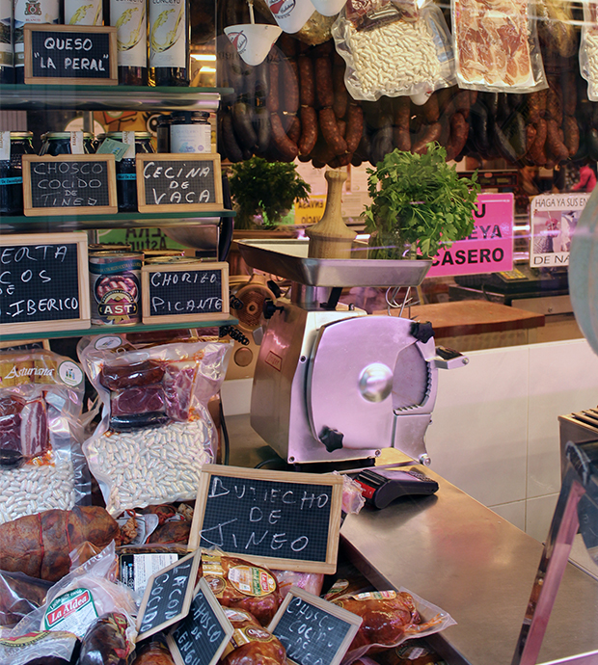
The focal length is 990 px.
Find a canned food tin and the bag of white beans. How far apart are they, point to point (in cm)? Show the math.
Canned food tin: pixel (115, 288), depth ≈ 170.9 cm
Bag of white beans: pixel (152, 417), depth ≈ 172.6 cm
Gap in the image plane ≈ 23.3 cm
Depth gap = 172.6 − 170.9 = 1.7 cm
Straight-line distance = √(gap in the image plane² + depth gap²) = √(23.3² + 1.7²) = 23.4 cm
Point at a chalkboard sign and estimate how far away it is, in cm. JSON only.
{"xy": [270, 517], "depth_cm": 164.0}
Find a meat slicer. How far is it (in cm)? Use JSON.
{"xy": [339, 360], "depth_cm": 182.8}
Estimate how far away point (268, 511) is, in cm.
164.2
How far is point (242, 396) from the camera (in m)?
2.376
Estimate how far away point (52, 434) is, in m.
1.683
